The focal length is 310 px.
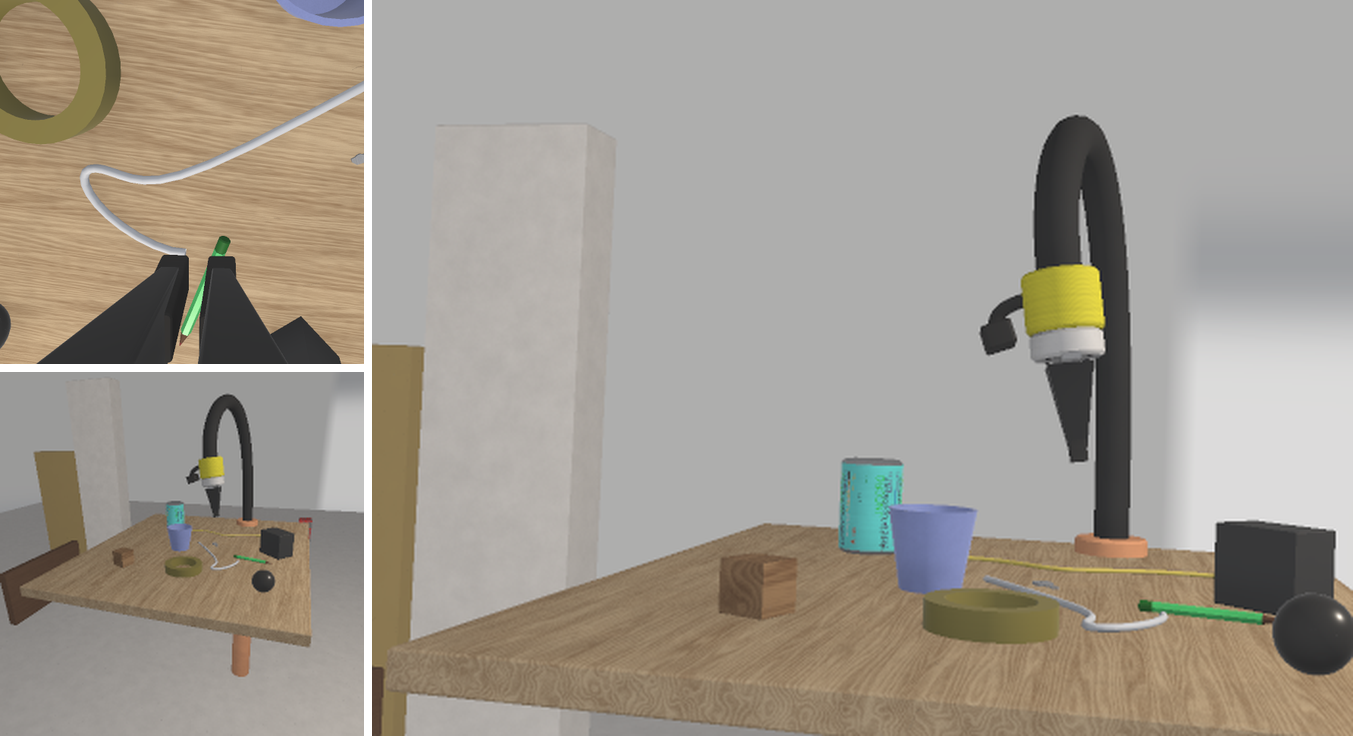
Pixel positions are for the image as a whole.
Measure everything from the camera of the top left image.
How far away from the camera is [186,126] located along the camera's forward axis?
237 mm

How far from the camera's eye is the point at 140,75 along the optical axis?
23.2 cm

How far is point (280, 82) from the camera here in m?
0.211

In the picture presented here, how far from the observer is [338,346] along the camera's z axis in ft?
0.899

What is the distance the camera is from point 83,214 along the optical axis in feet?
0.927

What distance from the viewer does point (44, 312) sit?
33.0 centimetres

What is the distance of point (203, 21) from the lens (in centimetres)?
21.0

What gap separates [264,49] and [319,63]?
3.8 cm

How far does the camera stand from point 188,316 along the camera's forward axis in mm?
287

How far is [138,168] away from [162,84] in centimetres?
6.8

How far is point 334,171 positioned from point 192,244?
13.1 centimetres

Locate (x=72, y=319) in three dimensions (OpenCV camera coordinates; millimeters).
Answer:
(-104, 133, 326)

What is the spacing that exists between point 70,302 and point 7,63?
21.2cm

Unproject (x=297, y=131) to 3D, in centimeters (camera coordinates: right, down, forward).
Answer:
(8.4, -3.7, 21.9)

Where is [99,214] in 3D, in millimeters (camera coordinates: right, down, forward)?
(-67, 28, 279)

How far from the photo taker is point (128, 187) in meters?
0.265
